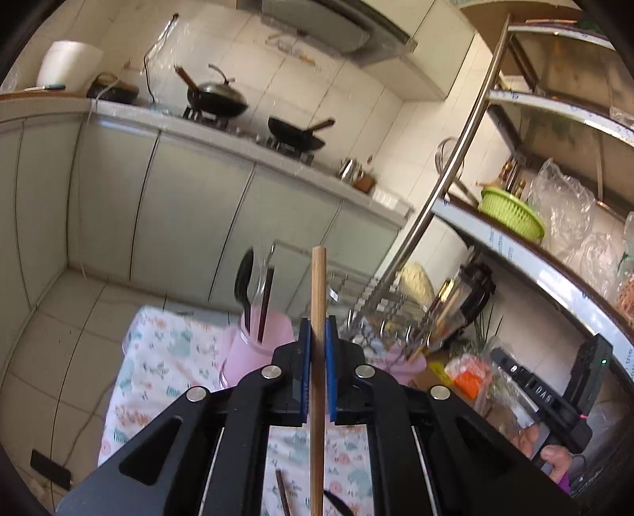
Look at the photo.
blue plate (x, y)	can't see any blue plate
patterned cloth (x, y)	(167, 357)
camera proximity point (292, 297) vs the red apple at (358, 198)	not found
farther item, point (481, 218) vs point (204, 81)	point (204, 81)
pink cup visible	yes
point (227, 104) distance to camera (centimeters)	85
